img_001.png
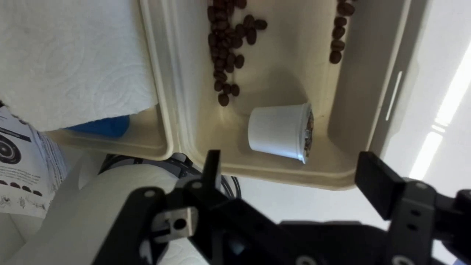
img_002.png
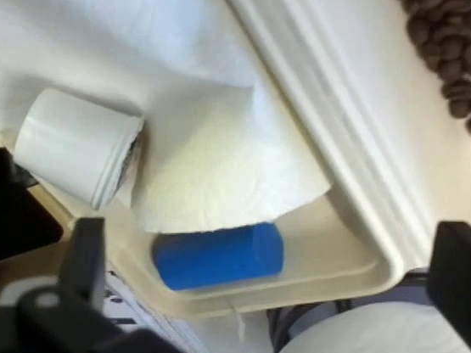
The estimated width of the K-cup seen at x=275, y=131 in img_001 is 0.050 m.
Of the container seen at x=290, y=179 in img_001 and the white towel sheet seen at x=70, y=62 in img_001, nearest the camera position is the white towel sheet.
